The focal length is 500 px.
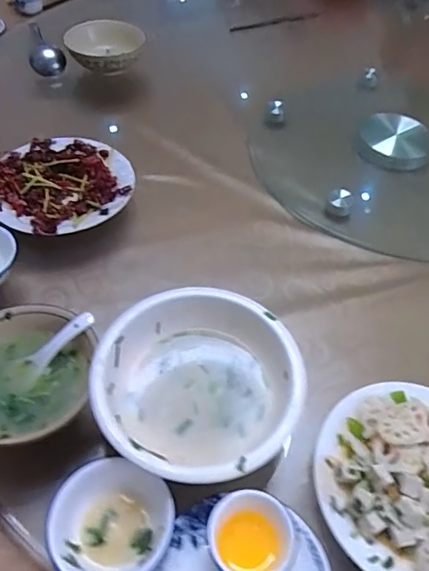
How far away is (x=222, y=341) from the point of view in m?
0.590

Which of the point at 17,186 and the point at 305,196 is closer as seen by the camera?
the point at 17,186

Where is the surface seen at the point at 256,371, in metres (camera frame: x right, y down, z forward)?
(0.047, 0.096, 0.561)

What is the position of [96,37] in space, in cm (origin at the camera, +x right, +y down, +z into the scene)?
(-24.3, -51.4, 102.0)

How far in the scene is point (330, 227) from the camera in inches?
32.95

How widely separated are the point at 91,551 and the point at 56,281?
0.378 meters

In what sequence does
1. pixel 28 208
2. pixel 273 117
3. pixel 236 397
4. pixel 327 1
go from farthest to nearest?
pixel 327 1 > pixel 273 117 > pixel 28 208 > pixel 236 397

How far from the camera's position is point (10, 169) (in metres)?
0.776

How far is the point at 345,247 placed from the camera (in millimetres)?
810

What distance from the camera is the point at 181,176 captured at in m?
0.895

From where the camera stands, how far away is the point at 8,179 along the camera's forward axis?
758 millimetres

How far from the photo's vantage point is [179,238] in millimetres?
806

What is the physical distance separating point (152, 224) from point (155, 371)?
313mm

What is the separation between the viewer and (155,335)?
0.597m

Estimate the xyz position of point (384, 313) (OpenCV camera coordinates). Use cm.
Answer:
(24.7, 4.0, 71.9)

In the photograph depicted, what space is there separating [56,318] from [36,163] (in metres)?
0.316

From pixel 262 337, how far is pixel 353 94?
0.791 m

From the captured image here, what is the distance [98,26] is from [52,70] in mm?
136

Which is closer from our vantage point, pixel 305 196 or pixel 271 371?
pixel 271 371

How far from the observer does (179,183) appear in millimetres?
883

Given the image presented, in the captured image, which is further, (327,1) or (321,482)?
(327,1)

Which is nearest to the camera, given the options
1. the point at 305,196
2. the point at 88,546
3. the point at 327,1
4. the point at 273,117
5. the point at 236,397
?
the point at 88,546

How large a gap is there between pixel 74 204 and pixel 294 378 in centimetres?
42.4
